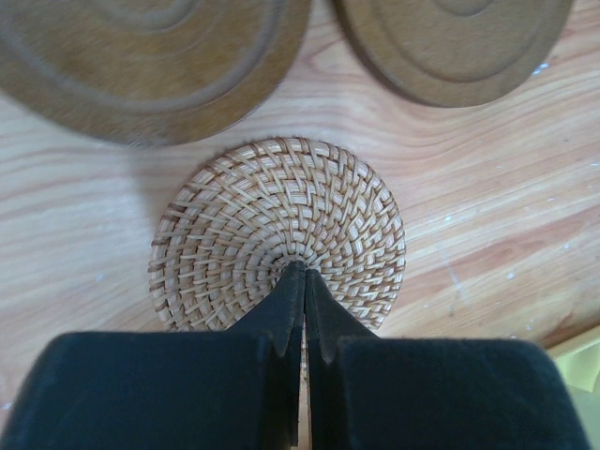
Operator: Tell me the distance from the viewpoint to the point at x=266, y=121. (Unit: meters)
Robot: 0.14 m
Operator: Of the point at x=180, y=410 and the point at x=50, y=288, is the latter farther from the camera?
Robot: yes
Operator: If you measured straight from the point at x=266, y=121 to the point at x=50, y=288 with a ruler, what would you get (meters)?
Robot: 0.10 m
